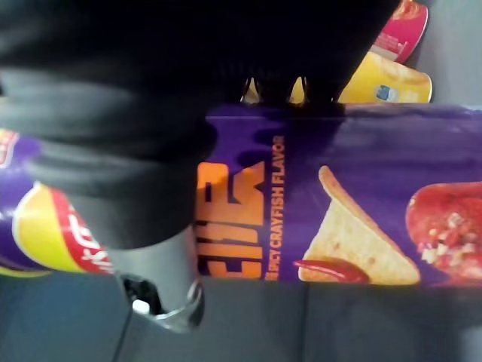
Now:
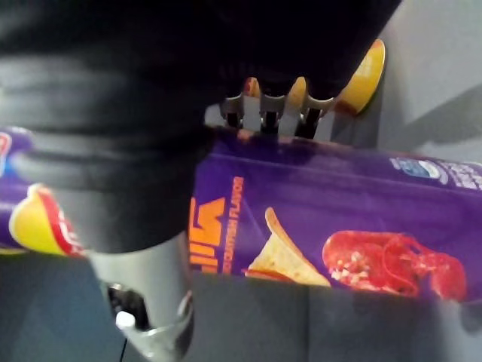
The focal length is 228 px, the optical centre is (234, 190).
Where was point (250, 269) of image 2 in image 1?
moved
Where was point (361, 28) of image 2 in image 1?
on the gripper
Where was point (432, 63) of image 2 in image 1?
out of view
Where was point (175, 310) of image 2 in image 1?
on the gripper
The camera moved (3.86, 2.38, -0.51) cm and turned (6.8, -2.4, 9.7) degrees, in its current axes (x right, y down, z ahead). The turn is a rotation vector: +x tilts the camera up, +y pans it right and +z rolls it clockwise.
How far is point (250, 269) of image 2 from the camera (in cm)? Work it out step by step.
Match in image 1: it moved, so can't triangulate
Depth ≈ 8.3 cm
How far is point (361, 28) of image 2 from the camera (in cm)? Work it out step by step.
Match in image 1: it moves with the camera, so can't triangulate
Depth ≈ 5.7 cm
